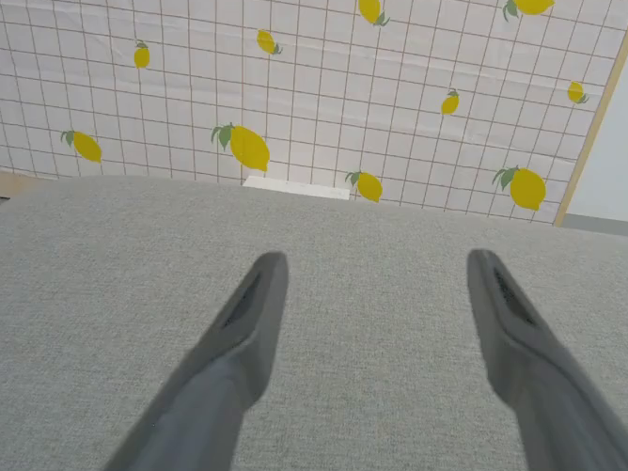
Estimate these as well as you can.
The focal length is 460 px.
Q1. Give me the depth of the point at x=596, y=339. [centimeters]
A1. About 28 cm

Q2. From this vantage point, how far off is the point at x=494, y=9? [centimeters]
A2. About 77 cm

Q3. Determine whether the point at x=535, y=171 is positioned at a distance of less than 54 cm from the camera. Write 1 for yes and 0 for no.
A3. 0

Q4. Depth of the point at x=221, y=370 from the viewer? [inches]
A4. About 3 in

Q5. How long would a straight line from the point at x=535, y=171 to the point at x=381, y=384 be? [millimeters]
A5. About 809 mm

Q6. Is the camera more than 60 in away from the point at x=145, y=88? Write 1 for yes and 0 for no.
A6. 0

